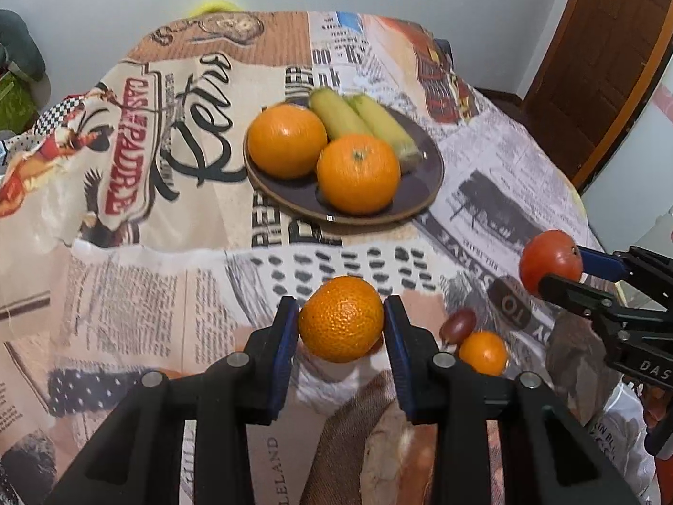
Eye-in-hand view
Which of the orange seen at <343, 317> or the newspaper-print cloth seen at <144, 164> is the shorter distance from the camera?
A. the orange
B. the newspaper-print cloth
A.

How far apart are the newspaper-print cloth seen at <144, 164> and the dark plate seen at <420, 185> in real space, point to point?
A. 0.13 m
B. 0.28 m
B.

Tell me how wide the orange seen at <343, 317> is.
A. 0.04 m
B. 0.06 m
C. 0.02 m
D. 0.09 m
A.

